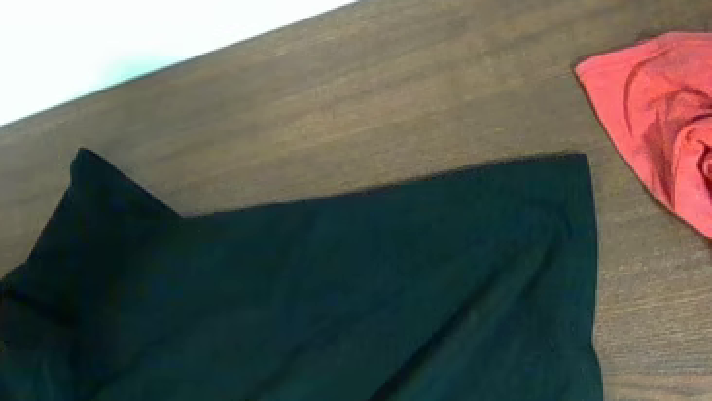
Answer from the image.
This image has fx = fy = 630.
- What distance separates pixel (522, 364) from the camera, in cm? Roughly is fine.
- 46 cm.
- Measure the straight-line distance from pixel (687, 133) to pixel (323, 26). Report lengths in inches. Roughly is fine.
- 14 in.
